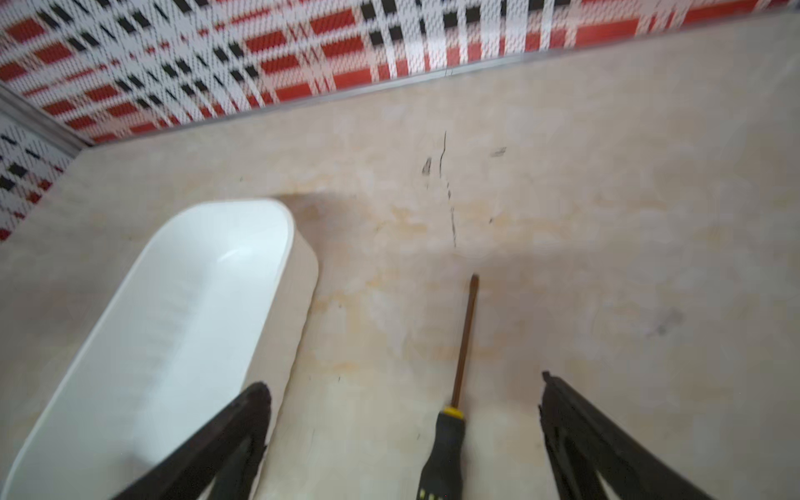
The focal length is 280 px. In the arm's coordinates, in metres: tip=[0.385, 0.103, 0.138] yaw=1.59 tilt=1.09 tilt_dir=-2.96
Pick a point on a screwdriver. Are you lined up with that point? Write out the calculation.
Screwdriver: pixel (440, 478)
Where the gripper would land, going straight down: (452, 424)
Offset right in the picture: about -0.009 m
Offset up in the picture: about -0.025 m
Picture right, in the arm's axes = (cos(yaw), sin(yaw)) = (cos(1.59), sin(1.59)) = (-0.019, 1.000)
Picture up, in the arm's axes = (-sin(yaw), cos(yaw)) = (-1.000, -0.019)
Move = offset right * picture right + offset up * picture up = -0.009 * (-0.019, 1.000) + (-0.025) * (-1.000, -0.019) = (0.025, -0.009) m
Goal = tip + move = (0.385, 0.103) + (0.025, -0.009) = (0.410, 0.094) m
Length of the move = sqrt(0.025^2 + (-0.009)^2) = 0.027 m
Lined up (within 0.02 m)? 0.027 >= 0.02, so no
